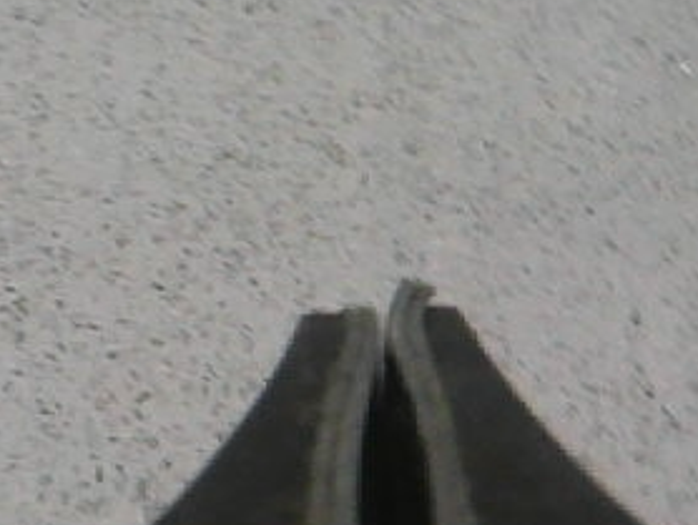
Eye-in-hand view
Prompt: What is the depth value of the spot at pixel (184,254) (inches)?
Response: 12 inches

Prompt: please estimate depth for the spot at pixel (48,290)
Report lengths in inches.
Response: 11 inches

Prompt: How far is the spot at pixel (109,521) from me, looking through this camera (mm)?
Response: 255 millimetres

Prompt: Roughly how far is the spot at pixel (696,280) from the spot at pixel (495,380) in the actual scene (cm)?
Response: 21 centimetres

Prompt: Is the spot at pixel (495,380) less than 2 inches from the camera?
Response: no

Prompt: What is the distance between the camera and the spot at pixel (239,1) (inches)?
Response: 14 inches

